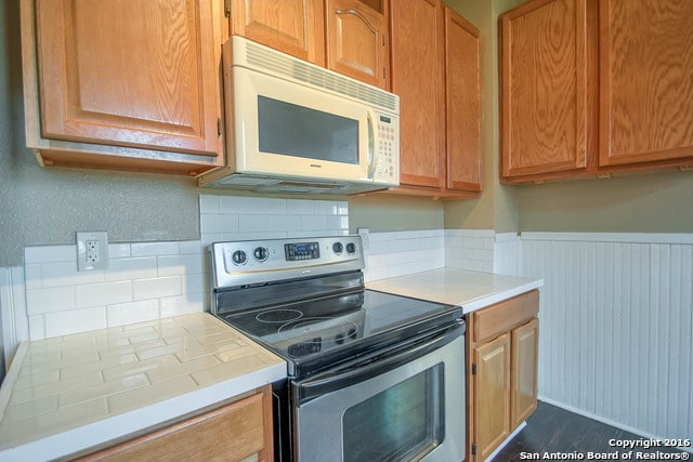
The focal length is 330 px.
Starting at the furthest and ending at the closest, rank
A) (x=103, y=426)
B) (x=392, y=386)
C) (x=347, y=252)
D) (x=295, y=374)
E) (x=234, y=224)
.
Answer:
1. (x=347, y=252)
2. (x=234, y=224)
3. (x=392, y=386)
4. (x=295, y=374)
5. (x=103, y=426)

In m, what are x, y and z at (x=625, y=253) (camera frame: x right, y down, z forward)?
(1.53, 0.12, 1.82)

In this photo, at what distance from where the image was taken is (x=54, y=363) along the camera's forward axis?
833mm

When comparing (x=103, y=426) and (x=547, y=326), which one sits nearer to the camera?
(x=103, y=426)

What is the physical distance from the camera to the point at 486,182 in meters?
2.08

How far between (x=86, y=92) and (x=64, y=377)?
2.24ft

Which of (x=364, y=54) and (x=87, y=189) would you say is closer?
(x=87, y=189)

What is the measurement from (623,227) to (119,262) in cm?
240

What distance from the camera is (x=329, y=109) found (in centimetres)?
116

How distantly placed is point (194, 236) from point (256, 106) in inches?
22.7

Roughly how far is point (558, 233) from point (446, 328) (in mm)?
1305

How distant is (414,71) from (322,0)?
0.60 m

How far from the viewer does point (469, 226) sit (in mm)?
2180

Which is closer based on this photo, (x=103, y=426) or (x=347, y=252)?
(x=103, y=426)

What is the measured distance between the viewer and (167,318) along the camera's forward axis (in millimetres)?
1200

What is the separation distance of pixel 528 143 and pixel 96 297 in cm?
218

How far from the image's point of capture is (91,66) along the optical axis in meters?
0.83

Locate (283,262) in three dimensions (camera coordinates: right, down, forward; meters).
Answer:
(-0.27, 0.13, 1.39)

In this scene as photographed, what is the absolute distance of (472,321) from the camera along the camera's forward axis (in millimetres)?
1388

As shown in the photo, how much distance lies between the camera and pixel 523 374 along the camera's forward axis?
5.62 feet

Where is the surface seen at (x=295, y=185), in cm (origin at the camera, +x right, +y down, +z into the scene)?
(-21, -18, 133)

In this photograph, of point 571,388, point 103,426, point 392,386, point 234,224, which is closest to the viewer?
point 103,426

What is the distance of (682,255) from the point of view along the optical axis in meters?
1.64
